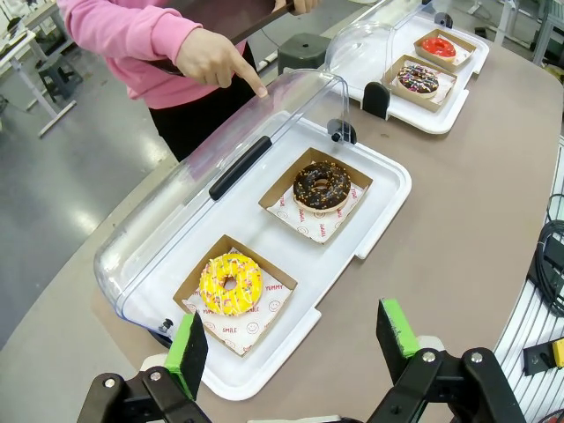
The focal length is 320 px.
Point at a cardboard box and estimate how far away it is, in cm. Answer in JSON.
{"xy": [437, 33], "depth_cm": 70.5}
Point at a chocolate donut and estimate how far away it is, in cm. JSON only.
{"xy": [322, 184], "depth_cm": 51.7}
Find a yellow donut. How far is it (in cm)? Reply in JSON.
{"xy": [233, 301], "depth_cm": 43.6}
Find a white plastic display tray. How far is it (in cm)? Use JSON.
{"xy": [235, 378], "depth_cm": 40.2}
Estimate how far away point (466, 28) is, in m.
2.103
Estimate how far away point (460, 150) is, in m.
0.541
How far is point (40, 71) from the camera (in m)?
2.346
